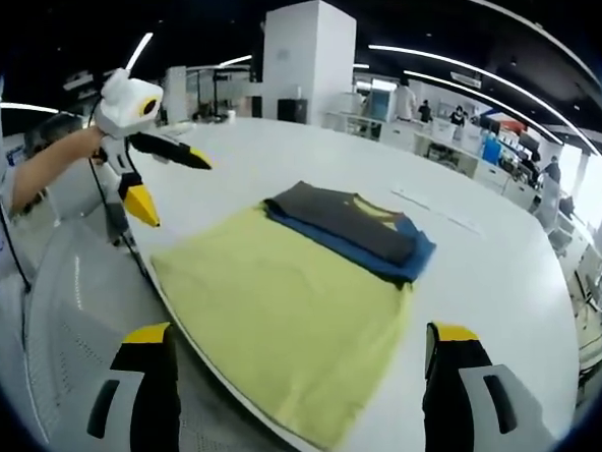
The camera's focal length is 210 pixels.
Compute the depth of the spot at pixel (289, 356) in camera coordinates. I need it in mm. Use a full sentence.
In this image, the depth of the spot at pixel (289, 356) is roughly 198 mm.
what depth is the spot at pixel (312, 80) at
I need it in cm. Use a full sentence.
Looking through the camera, the spot at pixel (312, 80) is about 238.8 cm away.
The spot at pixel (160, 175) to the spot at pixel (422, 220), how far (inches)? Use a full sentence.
The straight-line distance between the spot at pixel (160, 175) and the spot at pixel (422, 220) is 30.9 in.
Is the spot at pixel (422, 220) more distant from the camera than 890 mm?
No
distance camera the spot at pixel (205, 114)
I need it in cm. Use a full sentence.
From the viewpoint of this photo, the spot at pixel (205, 114) is 523.9 cm away.
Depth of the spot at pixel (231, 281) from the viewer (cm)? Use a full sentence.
The distance from the camera to the spot at pixel (231, 281) is 27.9 cm.
